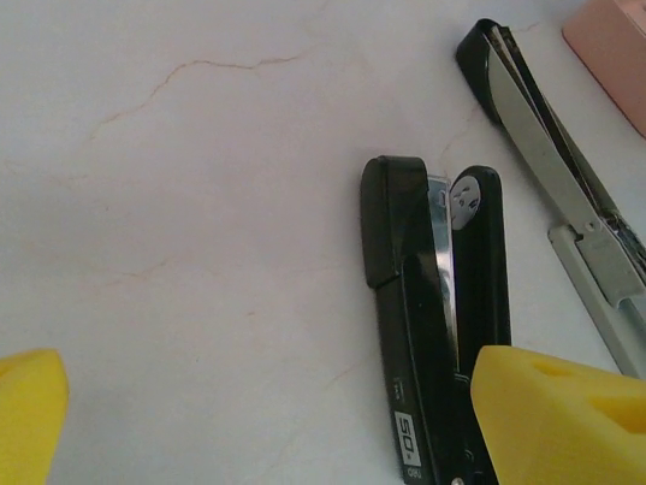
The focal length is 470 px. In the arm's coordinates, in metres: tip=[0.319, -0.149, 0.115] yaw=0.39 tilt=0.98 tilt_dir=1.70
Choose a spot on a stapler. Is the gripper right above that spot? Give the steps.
Stapler: pixel (433, 232)
Where the gripper would land: (177, 405)
Gap right in the image ≈ 0.110 m
Gap up in the image ≈ 0.073 m
Image right, in the arm's axes = (cos(yaw), sin(yaw)) = (cos(0.39), sin(0.39)) = (0.925, 0.380)
Image up, in the arm's axes = (-sin(yaw), cos(yaw)) = (-0.380, 0.925)
Move = gap right · image right + gap up · image up = 0.110 · (0.925, 0.380) + 0.073 · (-0.380, 0.925) = (0.074, 0.109) m
Goal = tip + move = (0.319, -0.149) + (0.074, 0.109) = (0.393, -0.040) m
Length of the move = √(0.074² + 0.109²) = 0.132 m
Lined up (within 0.02 m)? 0.132 ≥ 0.02, so no
